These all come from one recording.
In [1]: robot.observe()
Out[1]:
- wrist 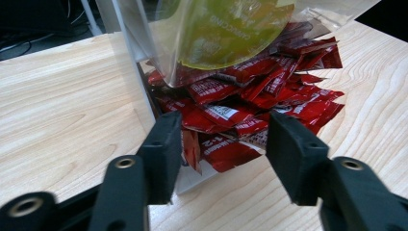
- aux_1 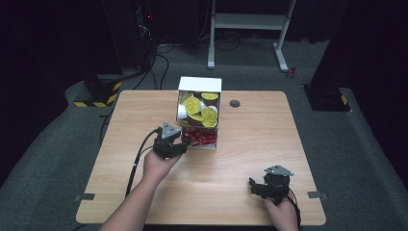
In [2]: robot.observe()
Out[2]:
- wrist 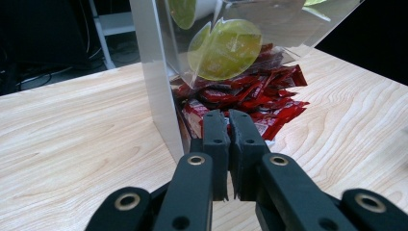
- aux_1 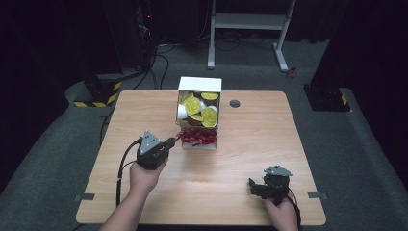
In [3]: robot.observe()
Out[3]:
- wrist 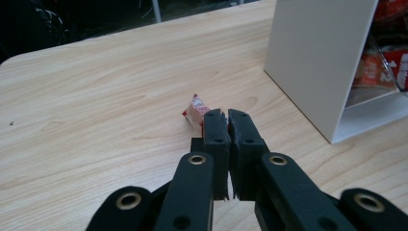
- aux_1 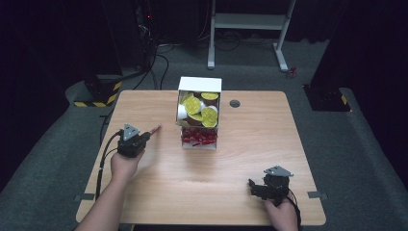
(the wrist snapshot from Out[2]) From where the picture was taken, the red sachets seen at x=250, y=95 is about 18.7 cm away.
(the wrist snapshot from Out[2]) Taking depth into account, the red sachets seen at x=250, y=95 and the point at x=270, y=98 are 4.1 cm apart.
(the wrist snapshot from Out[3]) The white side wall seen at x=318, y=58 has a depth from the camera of 18.1 cm.
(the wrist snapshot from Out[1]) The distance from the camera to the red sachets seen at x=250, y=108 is 13.4 cm.
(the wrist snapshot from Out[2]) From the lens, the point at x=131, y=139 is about 29.5 cm away.
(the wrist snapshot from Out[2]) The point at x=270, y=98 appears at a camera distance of 21.7 cm.
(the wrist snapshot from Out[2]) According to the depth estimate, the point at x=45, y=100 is 35.6 cm from the camera.
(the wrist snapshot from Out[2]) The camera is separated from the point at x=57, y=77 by 154.3 cm.
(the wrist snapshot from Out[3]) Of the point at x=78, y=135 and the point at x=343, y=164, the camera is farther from the point at x=78, y=135.
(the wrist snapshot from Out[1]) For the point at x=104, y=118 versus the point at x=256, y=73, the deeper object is the point at x=104, y=118.
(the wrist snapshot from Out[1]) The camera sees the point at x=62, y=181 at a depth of 19.9 cm.
